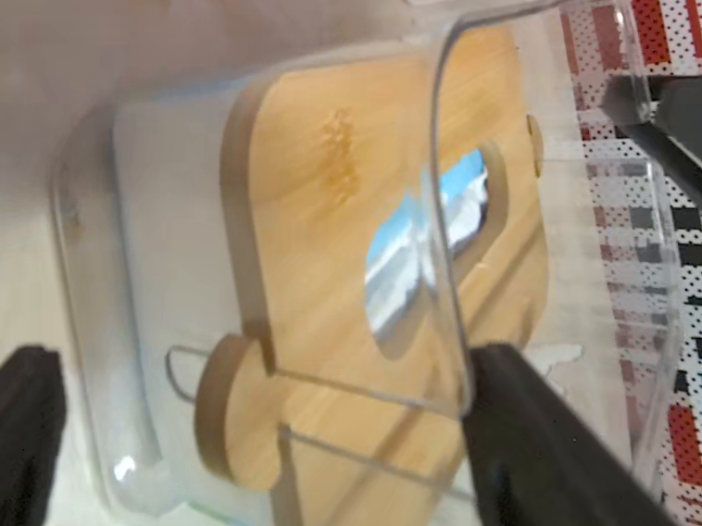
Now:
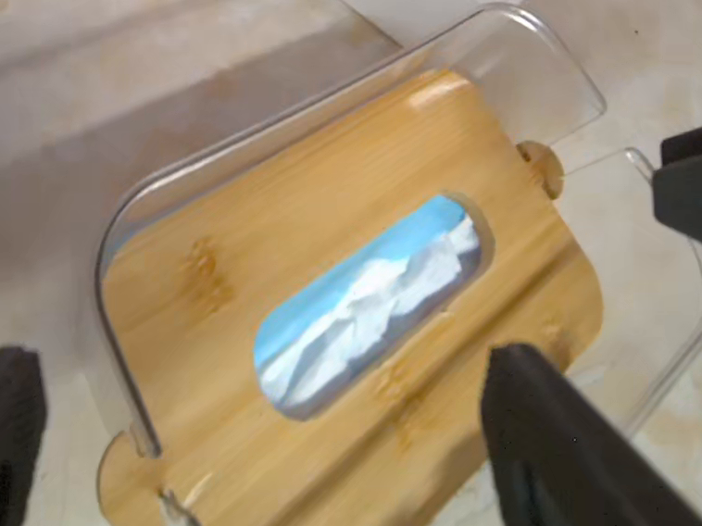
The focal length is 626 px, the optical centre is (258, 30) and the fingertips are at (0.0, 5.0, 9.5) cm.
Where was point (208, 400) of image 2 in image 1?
[327, 315]
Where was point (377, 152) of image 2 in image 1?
[458, 80]
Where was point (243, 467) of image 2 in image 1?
[346, 404]
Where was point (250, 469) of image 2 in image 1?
[351, 408]
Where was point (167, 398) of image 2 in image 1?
[294, 303]
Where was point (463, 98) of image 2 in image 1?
[507, 55]
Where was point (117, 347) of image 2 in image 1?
[249, 219]
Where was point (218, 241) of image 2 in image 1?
[353, 119]
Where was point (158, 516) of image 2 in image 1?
[274, 459]
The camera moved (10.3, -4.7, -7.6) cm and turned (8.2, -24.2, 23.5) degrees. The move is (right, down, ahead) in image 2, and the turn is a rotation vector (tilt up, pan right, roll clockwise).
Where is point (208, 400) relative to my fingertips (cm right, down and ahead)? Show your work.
In image 1: (327, 315)
Lens distortion: small
Without the rotation = (327, 315) rotated by (-8.2, 24.2, -23.5) degrees = (815, 373)
Disparity in x = 815 - 208 = 607 px
Pixels from centre = 815 - 258 = 557 px
Depth = (focal length * move right - pixels from centre * move ahead) / disparity = (626 * 10.3 - 557 * (-7.6)) / 607 = (6447.8 - (-4233.2)) / 607 = 10681 / 607 = 17.6 cm
Right of the camera ~ -1.4 cm
Down from the camera ~ 9.8 cm
From the fingertips = (right, down, depth) - fingertips = (-1.4, 9.8, 17.6) - (0.0, 5.0, 9.5) = (-1.4, 4.8, 8.1) cm
Between the fingers? no
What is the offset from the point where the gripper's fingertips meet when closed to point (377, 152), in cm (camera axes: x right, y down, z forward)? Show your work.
In image 1: (458, 80)
Lens distortion: small
Without the rotation = (458, 80) rotated by (-8.2, 24.2, -23.5) degrees = (844, 22)
Disparity in x = 844 - 377 = 467 px
Pixels from centre = 844 - 258 = 586 px
Depth = (focal length * move right - pixels from centre * move ahead) / disparity = (626 * 10.3 - 586 * (-7.6)) / 467 = (6447.8 - (-4453.6)) / 467 = 10901.4 / 467 = 23.3 cm
Right of the camera ~ 4.4 cm
Down from the camera ~ 4.2 cm
From the fingertips = (right, down, depth) - fingertips = (4.4, 4.2, 23.3) - (0.0, 5.0, 9.5) = (4.4, -0.8, 13.8) cm
Between the fingers? no
